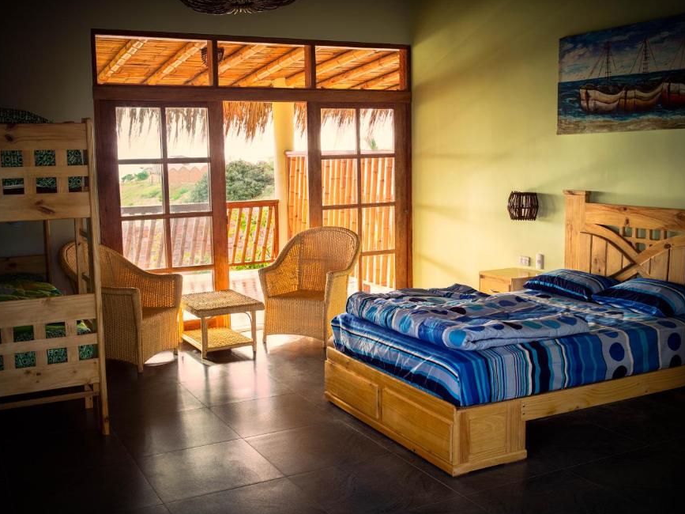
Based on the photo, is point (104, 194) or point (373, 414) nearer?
point (373, 414)

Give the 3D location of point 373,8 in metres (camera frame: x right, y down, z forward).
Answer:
(0.27, -2.20, 6.80)

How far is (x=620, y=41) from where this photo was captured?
16.4 feet

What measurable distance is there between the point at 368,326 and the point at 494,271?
1.84m

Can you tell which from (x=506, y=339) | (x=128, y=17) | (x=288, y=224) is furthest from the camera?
(x=288, y=224)

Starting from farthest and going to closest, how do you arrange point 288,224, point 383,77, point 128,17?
point 288,224 > point 383,77 > point 128,17

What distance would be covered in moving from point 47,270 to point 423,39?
374cm

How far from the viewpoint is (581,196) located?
17.5ft

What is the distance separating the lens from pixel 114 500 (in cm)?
340

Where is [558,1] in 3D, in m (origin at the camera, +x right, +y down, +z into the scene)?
(1.54, -1.82, 5.47)

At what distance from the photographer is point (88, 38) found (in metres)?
5.69

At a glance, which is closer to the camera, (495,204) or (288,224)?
(495,204)

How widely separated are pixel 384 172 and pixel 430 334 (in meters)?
3.46

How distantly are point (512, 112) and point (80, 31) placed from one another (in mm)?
3305

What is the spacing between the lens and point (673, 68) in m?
4.68

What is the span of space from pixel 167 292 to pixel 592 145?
10.6 feet

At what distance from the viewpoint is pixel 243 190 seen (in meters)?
11.0

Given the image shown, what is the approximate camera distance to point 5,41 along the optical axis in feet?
17.9

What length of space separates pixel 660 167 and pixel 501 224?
4.99 ft

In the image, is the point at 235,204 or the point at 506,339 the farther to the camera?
the point at 235,204

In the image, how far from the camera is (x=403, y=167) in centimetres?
716

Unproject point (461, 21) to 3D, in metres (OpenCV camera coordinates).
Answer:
(0.99, -1.96, 6.39)

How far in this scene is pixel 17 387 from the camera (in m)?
3.98
